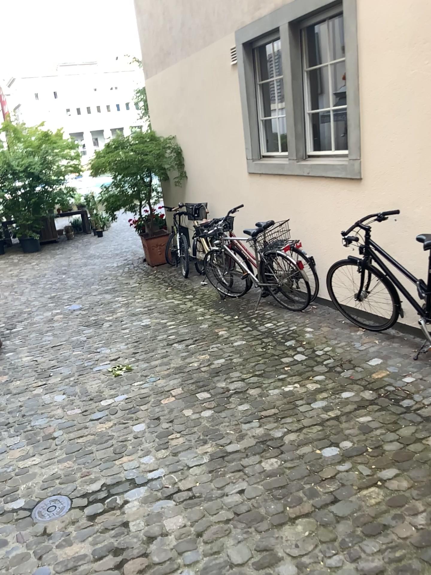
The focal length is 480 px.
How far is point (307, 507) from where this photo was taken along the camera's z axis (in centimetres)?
215

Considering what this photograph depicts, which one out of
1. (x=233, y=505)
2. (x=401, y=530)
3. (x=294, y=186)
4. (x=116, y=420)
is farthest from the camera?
(x=294, y=186)

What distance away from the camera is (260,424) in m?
2.91

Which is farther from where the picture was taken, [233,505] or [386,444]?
[386,444]

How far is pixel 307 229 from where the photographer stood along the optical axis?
489 centimetres

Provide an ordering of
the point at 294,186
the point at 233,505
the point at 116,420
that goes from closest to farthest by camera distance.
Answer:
the point at 233,505, the point at 116,420, the point at 294,186

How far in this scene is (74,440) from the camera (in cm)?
302

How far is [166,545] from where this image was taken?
2051mm

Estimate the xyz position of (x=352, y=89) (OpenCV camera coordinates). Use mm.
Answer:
(1110, -1539, 3842)

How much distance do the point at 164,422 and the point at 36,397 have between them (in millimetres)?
1259

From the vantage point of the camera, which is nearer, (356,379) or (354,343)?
(356,379)

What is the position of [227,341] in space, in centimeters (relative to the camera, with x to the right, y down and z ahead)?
(11, 56, 444)

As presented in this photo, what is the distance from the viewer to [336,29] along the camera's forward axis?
4043 millimetres

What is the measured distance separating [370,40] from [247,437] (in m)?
2.99

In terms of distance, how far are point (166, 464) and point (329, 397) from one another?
46.2 inches

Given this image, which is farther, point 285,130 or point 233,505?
point 285,130

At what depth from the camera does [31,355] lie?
470 centimetres

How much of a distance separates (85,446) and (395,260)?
268 cm

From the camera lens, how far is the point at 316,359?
3.78m

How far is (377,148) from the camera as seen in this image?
12.3 ft

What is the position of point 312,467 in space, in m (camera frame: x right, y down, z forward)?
(0.50, 0.94, 2.43)

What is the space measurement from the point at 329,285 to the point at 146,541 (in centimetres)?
324

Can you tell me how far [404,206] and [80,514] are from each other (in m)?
3.01
